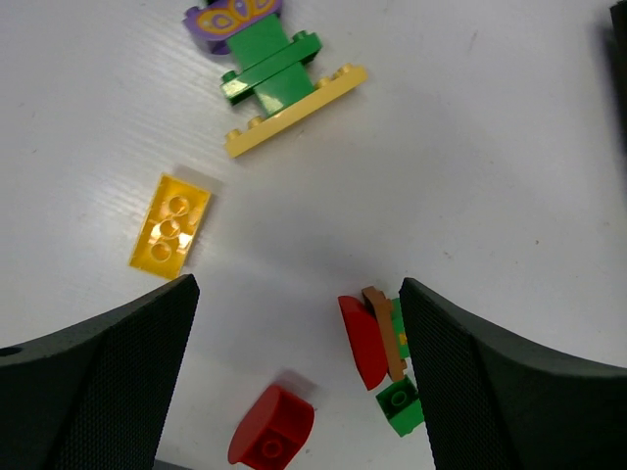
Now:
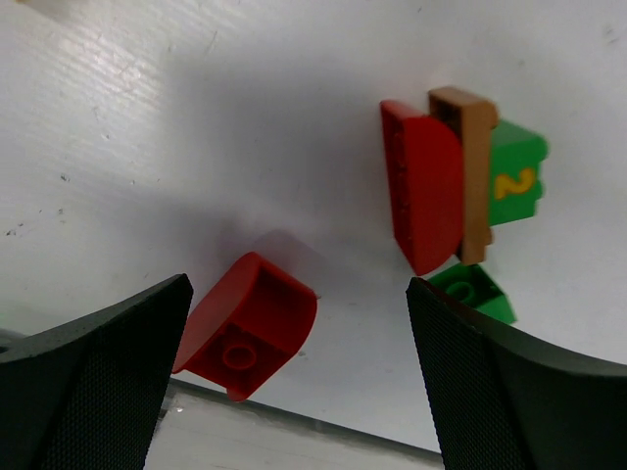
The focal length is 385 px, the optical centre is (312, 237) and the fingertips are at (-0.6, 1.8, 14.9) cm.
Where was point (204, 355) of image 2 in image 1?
[252, 450]
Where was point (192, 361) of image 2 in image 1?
[245, 455]
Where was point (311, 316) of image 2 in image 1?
[311, 421]
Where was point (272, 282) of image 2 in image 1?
[288, 401]
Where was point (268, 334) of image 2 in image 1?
[288, 432]
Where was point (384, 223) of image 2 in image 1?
[350, 362]
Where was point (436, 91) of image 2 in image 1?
[364, 290]
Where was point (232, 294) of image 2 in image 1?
[266, 410]
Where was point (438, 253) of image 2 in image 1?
[377, 375]
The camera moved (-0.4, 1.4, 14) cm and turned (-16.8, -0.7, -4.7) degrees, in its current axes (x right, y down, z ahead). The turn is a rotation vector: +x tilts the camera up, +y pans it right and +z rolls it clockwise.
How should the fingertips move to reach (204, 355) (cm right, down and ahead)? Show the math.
In image 1: (252, 450)
Lens distortion: small
Corrected for the turn = (252, 450) rotated by (16.8, 0.7, 4.7) degrees = (252, 315)
Parallax in x = 252 − 204 = 48 px
Pixels from centre = 252 − 312 = -60 px
Depth = (focal length × move right − pixels from centre × move ahead) ÷ parallax = (385 × (-0.4) − (-60) × 14) ÷ 48 = (-154 − (-840)) ÷ 48 = 686 ÷ 48 = 14.3 cm
Right of the camera = (x − centre x) × depth ÷ focal length = (204 − 312) × 14.3 ÷ 385 = -4.0 cm
Down from the camera = (y − centre y) × depth ÷ focal length = (355 − 237) × 14.3 ÷ 385 = 4.4 cm
Offset = (right, down, depth) − fingertips = (-4.0, 4.4, 14.3) − (-0.6, 1.8, 14.9) = (-3.4, 2.6, -0.6) cm
Would closing now pinch that exact spot? maybe
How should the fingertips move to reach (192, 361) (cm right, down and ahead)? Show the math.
In image 1: (245, 455)
Lens distortion: small
Corrected for the turn = (245, 455) rotated by (16.8, 0.7, 4.7) degrees = (245, 319)
Parallax in x = 245 − 192 = 53 px
Pixels from centre = 245 − 312 = -67 px
Depth = (focal length × move right − pixels from centre × move ahead) ÷ parallax = (385 × (-0.4) − (-67) × 14) ÷ 53 = (-154 − (-938)) ÷ 53 = 784 ÷ 53 = 14.8 cm
Right of the camera = (x − centre x) × depth ÷ focal length = (192 − 312) × 14.8 ÷ 385 = -4.6 cm
Down from the camera = (y − centre y) × depth ÷ focal length = (361 − 237) × 14.8 ÷ 385 = 4.8 cm
Offset = (right, down, depth) − fingertips = (-4.6, 4.8, 14.8) − (-0.6, 1.8, 14.9) = (-4.0, 3.0, -0.1) cm
Would closing now pinch that exact spot? no
